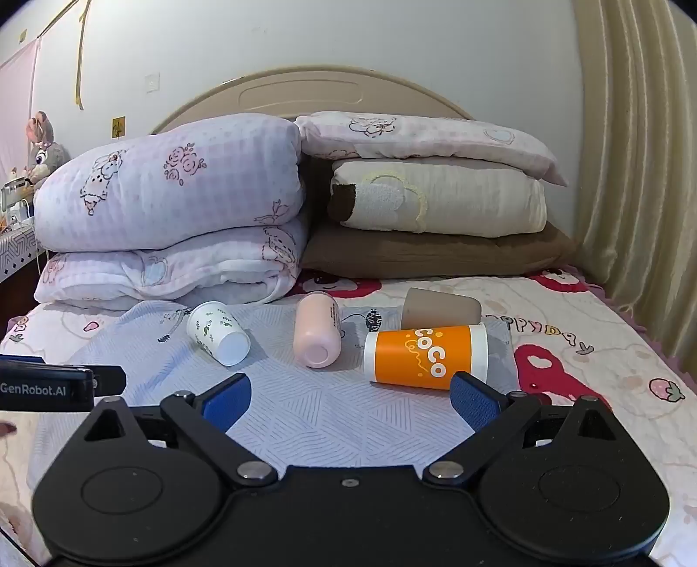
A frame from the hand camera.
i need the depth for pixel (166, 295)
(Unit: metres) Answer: Somewhere near 0.535 metres.
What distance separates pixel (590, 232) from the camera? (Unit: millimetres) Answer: I'd say 907 millimetres.
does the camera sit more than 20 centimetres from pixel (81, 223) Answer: yes
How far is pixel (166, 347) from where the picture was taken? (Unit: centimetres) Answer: Around 42.5 centimetres.
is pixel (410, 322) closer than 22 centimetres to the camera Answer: no
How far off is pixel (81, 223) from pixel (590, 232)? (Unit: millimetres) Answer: They're about 1463 millimetres apart.
